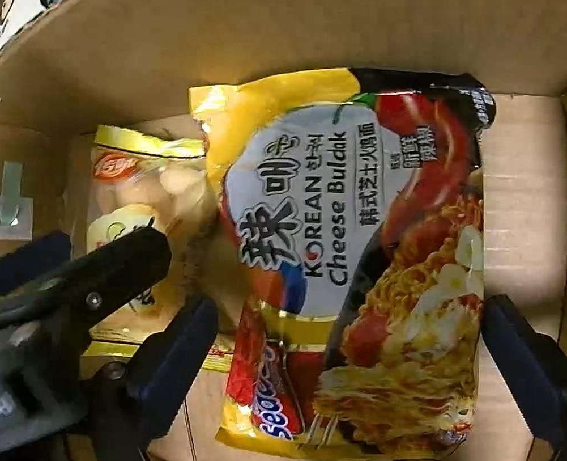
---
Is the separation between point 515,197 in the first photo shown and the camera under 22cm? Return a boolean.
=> True
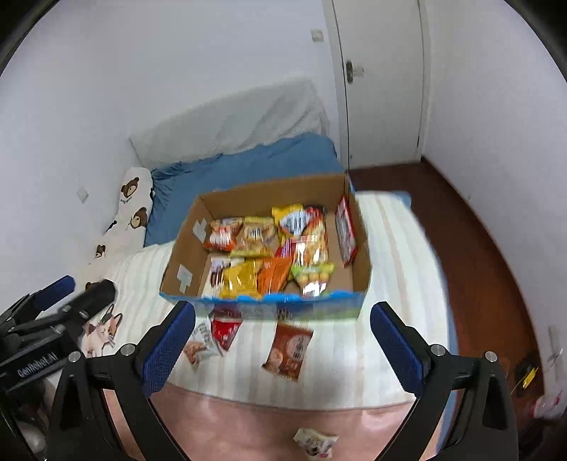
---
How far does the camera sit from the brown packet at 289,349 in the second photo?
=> 33.3cm.
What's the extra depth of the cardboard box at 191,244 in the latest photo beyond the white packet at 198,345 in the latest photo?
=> 9.3cm.
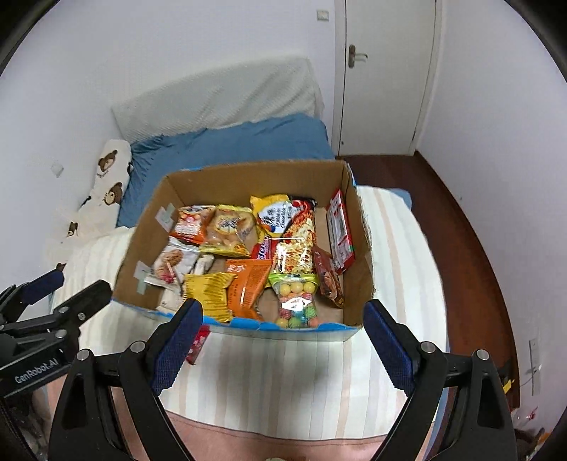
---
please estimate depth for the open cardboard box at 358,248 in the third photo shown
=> 27.3cm.
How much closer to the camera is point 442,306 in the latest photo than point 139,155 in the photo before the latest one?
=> 121.5cm.
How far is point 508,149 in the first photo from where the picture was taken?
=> 13.6cm.
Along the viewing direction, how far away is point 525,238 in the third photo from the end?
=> 13.4cm.
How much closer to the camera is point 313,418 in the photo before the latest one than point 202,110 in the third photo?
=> 103.8cm.
